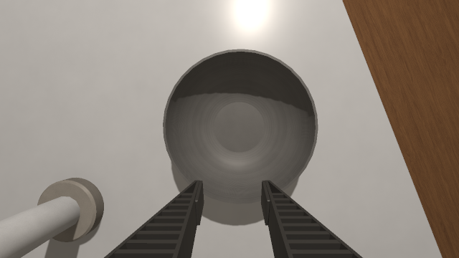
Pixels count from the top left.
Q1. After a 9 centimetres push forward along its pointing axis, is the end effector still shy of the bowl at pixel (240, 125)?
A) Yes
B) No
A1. A) Yes

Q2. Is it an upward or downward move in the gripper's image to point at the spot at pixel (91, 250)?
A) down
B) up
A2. A) down

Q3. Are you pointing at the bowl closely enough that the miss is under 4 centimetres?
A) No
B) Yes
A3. B) Yes

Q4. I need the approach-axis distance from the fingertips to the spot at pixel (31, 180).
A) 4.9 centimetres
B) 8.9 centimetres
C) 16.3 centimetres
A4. C) 16.3 centimetres

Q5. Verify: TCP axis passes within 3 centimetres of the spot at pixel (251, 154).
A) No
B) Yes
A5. A) No

